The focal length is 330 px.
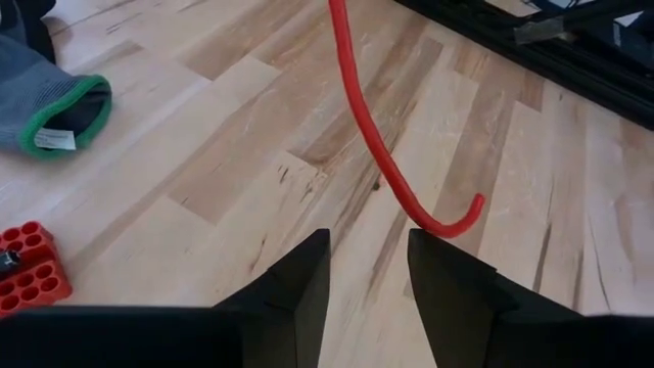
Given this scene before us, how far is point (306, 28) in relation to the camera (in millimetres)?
364

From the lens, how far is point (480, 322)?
6.0 cm

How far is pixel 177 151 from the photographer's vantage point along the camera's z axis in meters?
0.245

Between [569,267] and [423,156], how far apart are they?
149 millimetres

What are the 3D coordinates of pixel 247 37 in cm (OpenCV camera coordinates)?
(-8.4, -15.3, 33.5)

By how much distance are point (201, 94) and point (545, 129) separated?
357 mm

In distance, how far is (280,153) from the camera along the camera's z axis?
0.265m

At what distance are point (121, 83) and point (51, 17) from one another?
101mm

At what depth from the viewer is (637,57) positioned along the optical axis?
0.444 metres

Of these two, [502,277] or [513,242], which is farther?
[513,242]

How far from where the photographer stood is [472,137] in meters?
0.328

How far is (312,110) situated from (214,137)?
0.293ft

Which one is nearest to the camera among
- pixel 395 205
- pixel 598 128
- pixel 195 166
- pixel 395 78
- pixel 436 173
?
pixel 195 166

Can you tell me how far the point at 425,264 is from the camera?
86mm

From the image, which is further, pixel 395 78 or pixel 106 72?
pixel 395 78

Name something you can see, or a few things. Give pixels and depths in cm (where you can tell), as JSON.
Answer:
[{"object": "grey glove", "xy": [46, 97], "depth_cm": 22.1}, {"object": "table", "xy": [235, 153], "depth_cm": 25.5}, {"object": "red cord", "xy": [380, 143]}]

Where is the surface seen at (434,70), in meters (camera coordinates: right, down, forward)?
(0.119, -0.134, 0.376)

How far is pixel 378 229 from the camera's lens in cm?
24.7
